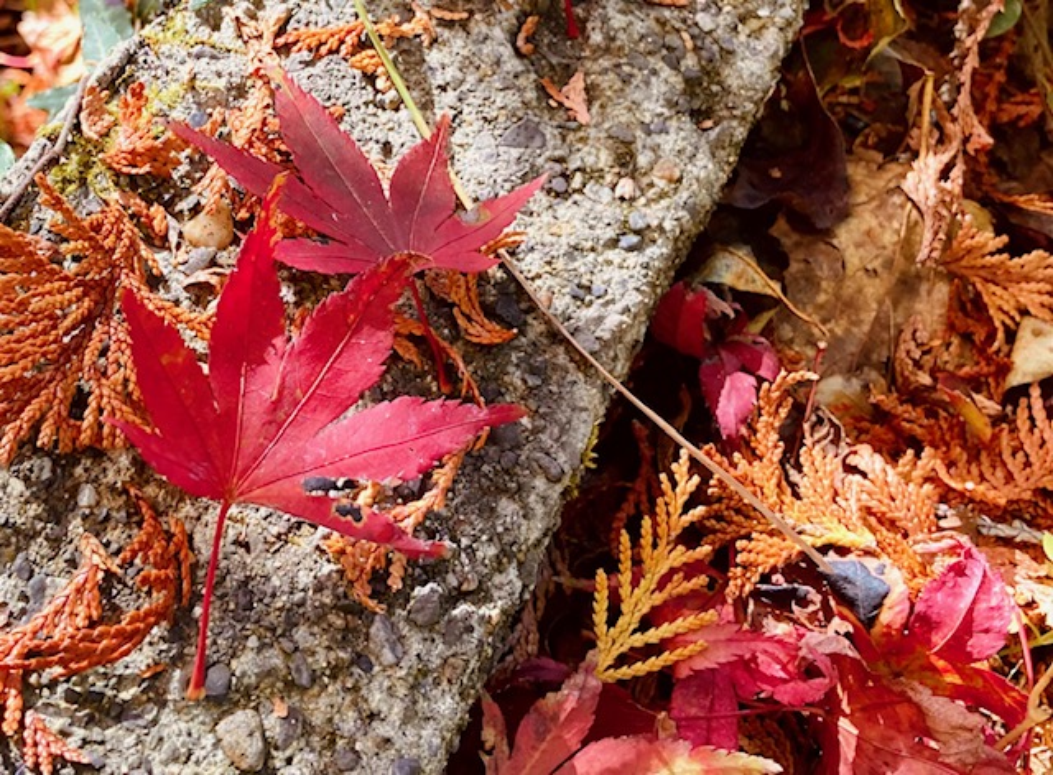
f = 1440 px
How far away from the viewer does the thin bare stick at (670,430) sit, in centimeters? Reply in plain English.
From the viewpoint of this photo, the thin bare stick at (670,430) is 22.5cm away.
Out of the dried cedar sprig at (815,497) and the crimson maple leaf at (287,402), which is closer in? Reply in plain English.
The dried cedar sprig at (815,497) and the crimson maple leaf at (287,402) differ in depth, and the closer of them is the crimson maple leaf.
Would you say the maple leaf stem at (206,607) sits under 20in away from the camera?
Yes.
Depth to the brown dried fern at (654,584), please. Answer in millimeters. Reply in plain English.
Seen from the camera, the brown dried fern at (654,584) lies at a depth of 220mm.
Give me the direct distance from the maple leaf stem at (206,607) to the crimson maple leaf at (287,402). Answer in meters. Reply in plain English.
The actual distance between the maple leaf stem at (206,607) and the crimson maple leaf at (287,402) is close to 0.030m.
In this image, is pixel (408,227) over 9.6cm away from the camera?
Yes.
